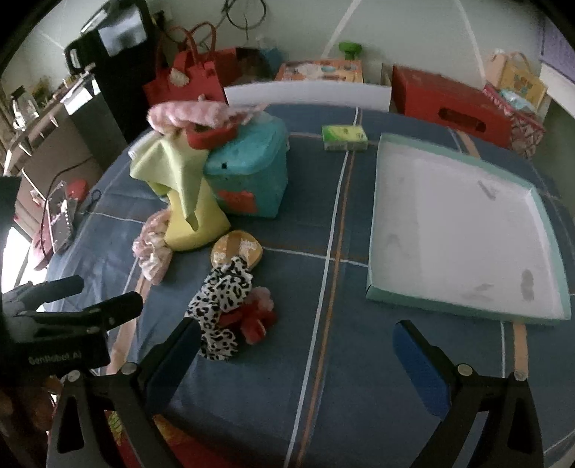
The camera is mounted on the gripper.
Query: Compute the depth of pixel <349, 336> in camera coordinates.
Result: 6.7 in
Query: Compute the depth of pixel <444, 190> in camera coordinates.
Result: 9.7 in
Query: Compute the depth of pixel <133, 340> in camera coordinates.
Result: 7.3 in
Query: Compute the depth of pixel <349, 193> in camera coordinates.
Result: 10.3 in
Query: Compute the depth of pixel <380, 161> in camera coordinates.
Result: 11.3 in
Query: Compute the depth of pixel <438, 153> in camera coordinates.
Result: 10.7 in
